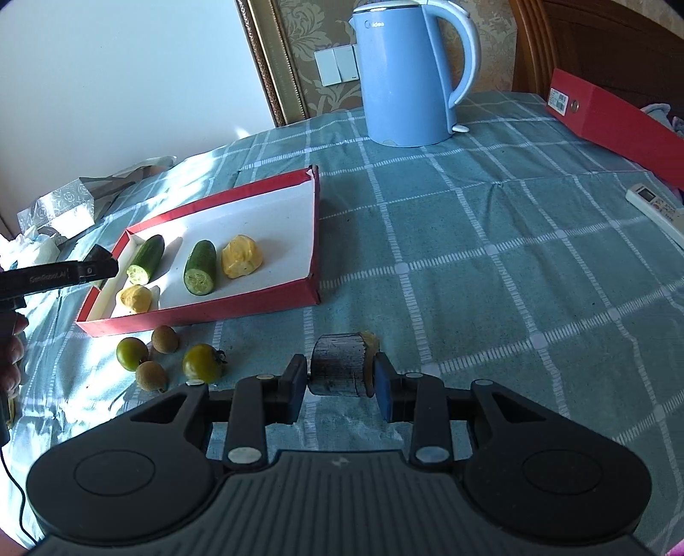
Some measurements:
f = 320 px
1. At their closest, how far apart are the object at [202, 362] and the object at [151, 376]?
1.2 inches
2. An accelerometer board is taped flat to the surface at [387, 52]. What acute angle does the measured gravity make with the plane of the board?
1 degree
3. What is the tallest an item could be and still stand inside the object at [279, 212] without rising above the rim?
1.2 inches
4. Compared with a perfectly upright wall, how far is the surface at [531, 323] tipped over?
90 degrees
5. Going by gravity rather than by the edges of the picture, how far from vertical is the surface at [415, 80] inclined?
5 degrees
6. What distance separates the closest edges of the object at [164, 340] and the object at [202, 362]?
1.7 inches
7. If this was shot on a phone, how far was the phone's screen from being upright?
46 degrees
